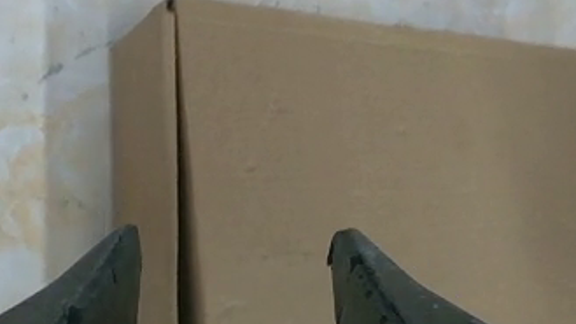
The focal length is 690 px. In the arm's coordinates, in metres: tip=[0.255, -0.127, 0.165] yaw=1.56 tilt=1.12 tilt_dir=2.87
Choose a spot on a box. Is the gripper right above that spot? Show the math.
Box: pixel (275, 130)
Spot straight below the gripper: (78, 266)
Gap right in the image ≈ 0.058 m
Gap up in the image ≈ 0.050 m
Image right, in the arm's axes = (cos(yaw), sin(yaw)) = (cos(1.56), sin(1.56)) = (0.011, 1.000)
Image up, in the arm's axes = (-sin(yaw), cos(yaw)) = (-1.000, 0.011)
Move = gap right × image right + gap up × image up = 0.058 × (0.011, 1.000) + 0.050 × (-1.000, 0.011) = (-0.049, 0.059) m
Target = tip + move = (0.255, -0.127) + (-0.049, 0.059) = (0.206, -0.068) m
Length of the move = √((-0.049)² + 0.059²) = 0.077 m
Lined up (within 0.02 m)? 0.077 ≥ 0.02, so no
